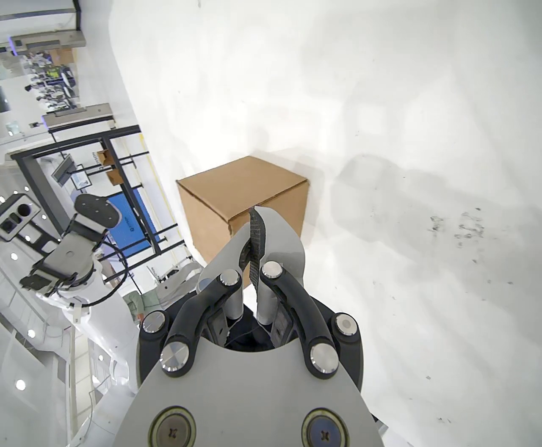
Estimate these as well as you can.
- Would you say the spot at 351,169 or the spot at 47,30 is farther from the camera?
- the spot at 47,30
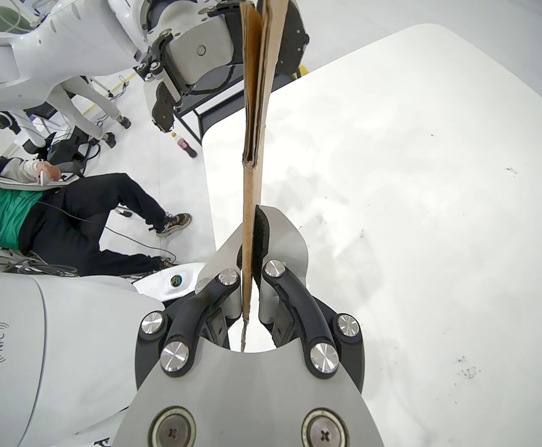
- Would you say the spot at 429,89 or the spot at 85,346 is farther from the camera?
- the spot at 429,89
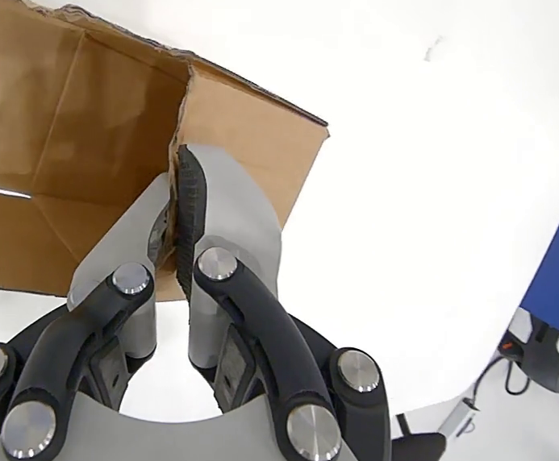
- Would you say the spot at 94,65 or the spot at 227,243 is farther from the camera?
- the spot at 94,65
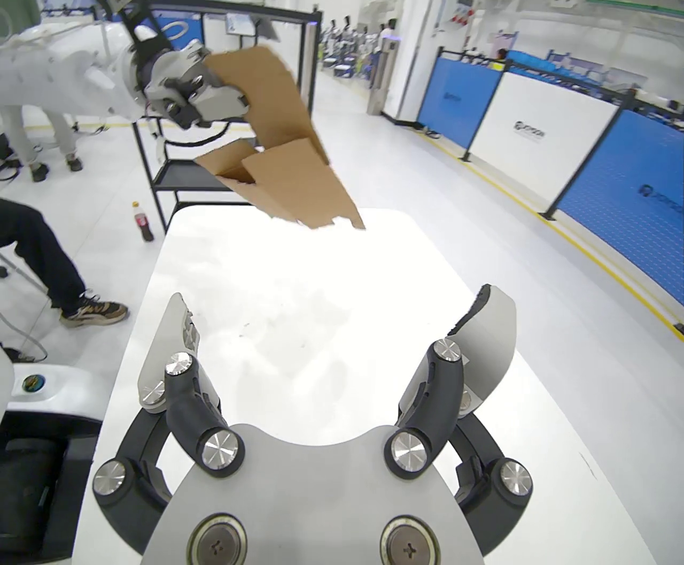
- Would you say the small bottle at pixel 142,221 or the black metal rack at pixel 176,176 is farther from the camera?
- the small bottle
